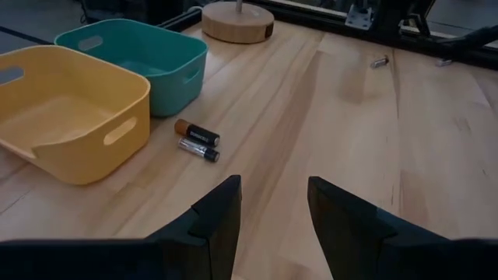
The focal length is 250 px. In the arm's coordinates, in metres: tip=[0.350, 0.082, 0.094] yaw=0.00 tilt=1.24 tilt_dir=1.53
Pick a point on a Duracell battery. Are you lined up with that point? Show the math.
Duracell battery: pixel (187, 129)
Going straight down, the gripper lands: below the image
Error right in the image ~ -0.066 m
Error up in the image ~ 0.137 m
Image right, in the arm's axes = (cos(yaw), sin(yaw)) = (cos(0.00), sin(0.00)) = (1.000, 0.000)
Image up, in the arm's axes = (-sin(yaw), cos(yaw)) = (0.000, 1.000)
Move = error right * image right + error up * image up = -0.066 * (1.000, 0.000) + 0.137 * (0.000, 1.000) = (-0.066, 0.137) m
Target = tip + move = (0.350, 0.082) + (-0.066, 0.137) = (0.284, 0.219) m
Length of the move = sqrt((-0.066)**2 + 0.137**2) = 0.152 m
Lined up (within 0.02 m)? 0.152 >= 0.02, so no
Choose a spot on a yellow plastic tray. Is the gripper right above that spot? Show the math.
Yellow plastic tray: pixel (75, 120)
Going straight down, the gripper lands: below the image
Error right in the image ~ -0.188 m
Error up in the image ~ 0.149 m
Image right, in the arm's axes = (cos(yaw), sin(yaw)) = (cos(0.00), sin(0.00)) = (1.000, 0.000)
Image up, in the arm's axes = (-sin(yaw), cos(yaw)) = (0.000, 1.000)
Move = error right * image right + error up * image up = -0.188 * (1.000, 0.000) + 0.149 * (0.000, 1.000) = (-0.188, 0.149) m
Target = tip + move = (0.350, 0.082) + (-0.188, 0.149) = (0.162, 0.231) m
Length of the move = sqrt((-0.188)**2 + 0.149**2) = 0.240 m
Lined up (within 0.02 m)? 0.240 >= 0.02, so no
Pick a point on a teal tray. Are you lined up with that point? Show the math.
Teal tray: pixel (163, 54)
Going straight down, the gripper lands: below the image
Error right in the image ~ -0.120 m
Error up in the image ~ 0.260 m
Image right, in the arm's axes = (cos(yaw), sin(yaw)) = (cos(0.00), sin(0.00)) = (1.000, 0.000)
Image up, in the arm's axes = (-sin(yaw), cos(yaw)) = (0.000, 1.000)
Move = error right * image right + error up * image up = -0.120 * (1.000, 0.000) + 0.260 * (0.000, 1.000) = (-0.120, 0.260) m
Target = tip + move = (0.350, 0.082) + (-0.120, 0.260) = (0.230, 0.342) m
Length of the move = sqrt((-0.120)**2 + 0.260**2) = 0.286 m
Lined up (within 0.02 m)? 0.286 >= 0.02, so no
